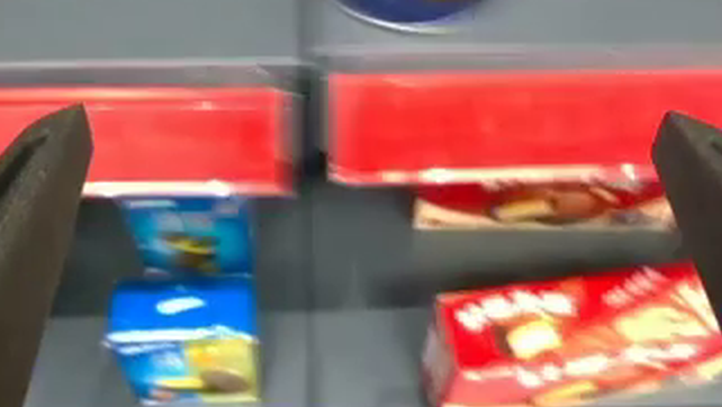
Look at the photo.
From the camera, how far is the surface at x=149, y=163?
0.258 metres.
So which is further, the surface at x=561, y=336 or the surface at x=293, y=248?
The surface at x=293, y=248.
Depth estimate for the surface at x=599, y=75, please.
0.260 metres.
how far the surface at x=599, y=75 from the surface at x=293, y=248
0.403 metres.
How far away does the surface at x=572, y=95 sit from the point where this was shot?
0.261 metres.
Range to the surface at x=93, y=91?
0.251 metres.
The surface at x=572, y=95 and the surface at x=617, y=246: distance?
0.409 metres.
